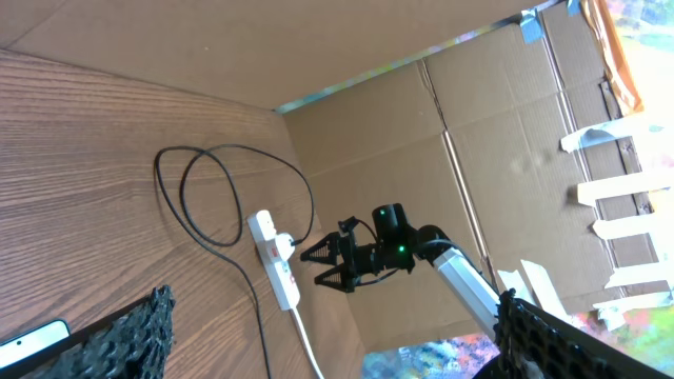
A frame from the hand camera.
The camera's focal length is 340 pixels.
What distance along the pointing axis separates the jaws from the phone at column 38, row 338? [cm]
Roughly 13.4 centimeters.
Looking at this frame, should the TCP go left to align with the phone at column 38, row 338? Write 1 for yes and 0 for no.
1
